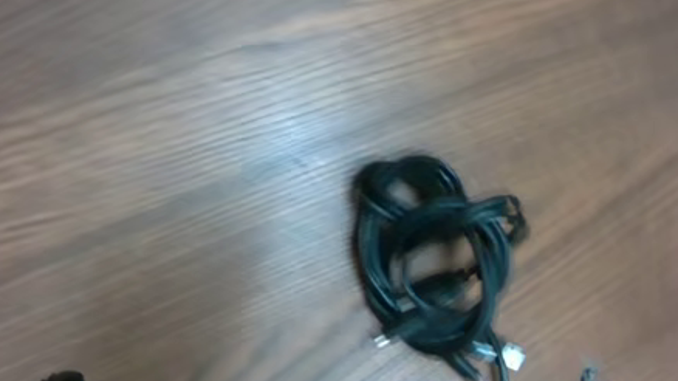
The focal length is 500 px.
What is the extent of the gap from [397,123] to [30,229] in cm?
21.2

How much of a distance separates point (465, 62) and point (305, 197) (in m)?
0.132

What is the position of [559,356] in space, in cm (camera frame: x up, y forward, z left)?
(-10.8, 31.7, -14.3)

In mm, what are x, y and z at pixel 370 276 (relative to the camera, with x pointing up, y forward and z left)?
(-48, 278, -18)

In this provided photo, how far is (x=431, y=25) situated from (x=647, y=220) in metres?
0.196

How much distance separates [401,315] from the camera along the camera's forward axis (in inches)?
10.81

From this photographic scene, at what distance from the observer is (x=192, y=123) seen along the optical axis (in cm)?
28.4

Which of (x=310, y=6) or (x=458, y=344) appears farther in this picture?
(x=310, y=6)

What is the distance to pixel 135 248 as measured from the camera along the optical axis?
27.3 cm

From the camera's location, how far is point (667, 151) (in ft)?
1.131

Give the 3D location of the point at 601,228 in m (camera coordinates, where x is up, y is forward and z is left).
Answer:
(-0.025, 0.330, -0.174)

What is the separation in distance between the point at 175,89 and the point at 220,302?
122mm

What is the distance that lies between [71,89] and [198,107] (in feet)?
0.218

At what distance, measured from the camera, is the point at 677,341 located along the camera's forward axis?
33.5cm

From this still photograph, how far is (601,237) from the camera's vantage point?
0.329 meters

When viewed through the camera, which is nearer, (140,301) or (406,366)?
(140,301)

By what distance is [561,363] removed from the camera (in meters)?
0.317

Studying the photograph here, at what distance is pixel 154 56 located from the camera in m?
0.284

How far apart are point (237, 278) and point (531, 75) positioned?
224 millimetres

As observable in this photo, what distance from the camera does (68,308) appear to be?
0.263m

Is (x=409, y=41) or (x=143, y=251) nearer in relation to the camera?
(x=143, y=251)
